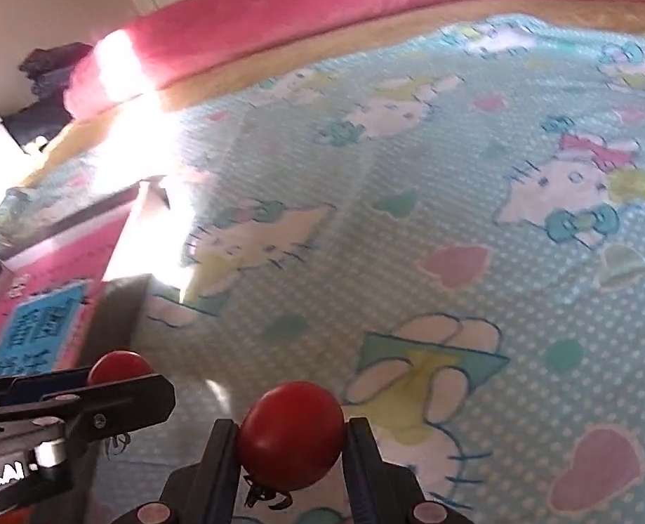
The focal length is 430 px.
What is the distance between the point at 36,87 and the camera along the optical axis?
69.77 inches

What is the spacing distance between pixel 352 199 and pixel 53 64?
88.49 inches

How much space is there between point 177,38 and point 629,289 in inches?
31.31

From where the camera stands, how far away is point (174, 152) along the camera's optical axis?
437 millimetres

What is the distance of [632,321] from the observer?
0.147 m

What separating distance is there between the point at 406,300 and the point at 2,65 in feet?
7.909

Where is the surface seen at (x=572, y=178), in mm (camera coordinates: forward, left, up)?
(219, -145, 53)

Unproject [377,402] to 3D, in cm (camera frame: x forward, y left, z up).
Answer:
(16.9, -2.3, -5.7)

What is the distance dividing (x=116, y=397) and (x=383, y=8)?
0.666 meters

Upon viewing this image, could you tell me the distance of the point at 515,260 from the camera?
195 millimetres

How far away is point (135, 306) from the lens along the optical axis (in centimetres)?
26.1

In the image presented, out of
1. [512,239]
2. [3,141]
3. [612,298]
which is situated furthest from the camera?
[3,141]

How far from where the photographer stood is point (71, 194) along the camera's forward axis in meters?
0.471

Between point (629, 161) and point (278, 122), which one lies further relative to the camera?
point (278, 122)

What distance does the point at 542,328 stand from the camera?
16.4 centimetres

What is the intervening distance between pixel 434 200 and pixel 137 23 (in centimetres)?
89.6

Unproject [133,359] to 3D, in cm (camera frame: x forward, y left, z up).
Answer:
(15.7, 7.6, -3.8)

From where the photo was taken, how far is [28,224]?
47.2 centimetres

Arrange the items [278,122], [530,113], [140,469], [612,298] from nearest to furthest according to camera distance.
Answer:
[612,298] → [140,469] → [530,113] → [278,122]

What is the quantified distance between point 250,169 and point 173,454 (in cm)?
23.4

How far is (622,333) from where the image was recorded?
0.477 ft

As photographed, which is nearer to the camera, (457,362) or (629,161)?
(457,362)

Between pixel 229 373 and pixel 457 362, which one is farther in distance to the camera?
pixel 229 373
